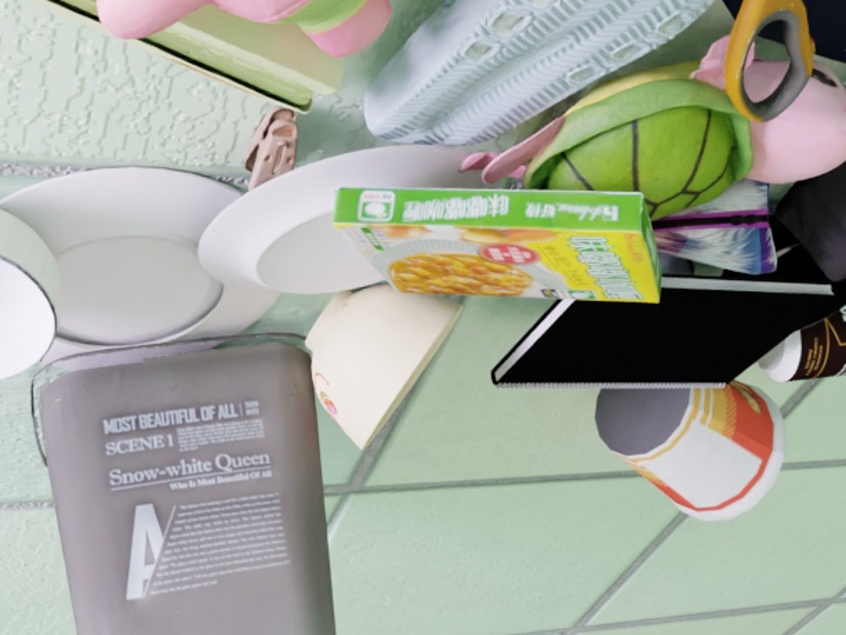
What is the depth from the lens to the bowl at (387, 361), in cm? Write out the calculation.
Edge pixels: (458, 301), (355, 446)
Physical size parallel to the image plane ≈ 12.1 cm
Size in the image = √((458 - 355)² + (446 - 301)²) = 178 px
Focal length ≈ 1270 px
Distance = focal length × physical size / size in the image = 1270 × 12.1 / 178 = 86.3 cm
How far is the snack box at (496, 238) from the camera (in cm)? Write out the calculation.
Edge pixels: (339, 230), (654, 240)
Physical size parallel to the image plane ≈ 18.1 cm
Size in the image = √((654 - 339)² + (240 - 230)²) = 315 px
Distance = focal length × physical size / size in the image = 1270 × 18.1 / 315 = 73.0 cm
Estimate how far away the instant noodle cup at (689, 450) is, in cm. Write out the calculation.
Edge pixels: (597, 433), (783, 433)
Physical size parallel to the image plane ≈ 15.5 cm
Size in the image = 783 - 597 = 186 px
Distance = focal length × physical size / size in the image = 1270 × 15.5 / 186 = 105.8 cm
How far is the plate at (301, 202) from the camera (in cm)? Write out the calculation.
Edge pixels: (198, 255), (480, 184)
Physical size parallel to the image plane ≈ 17.8 cm
Size in the image = √((480 - 198)² + (255 - 184)²) = 291 px
Distance = focal length × physical size / size in the image = 1270 × 17.8 / 291 = 77.7 cm
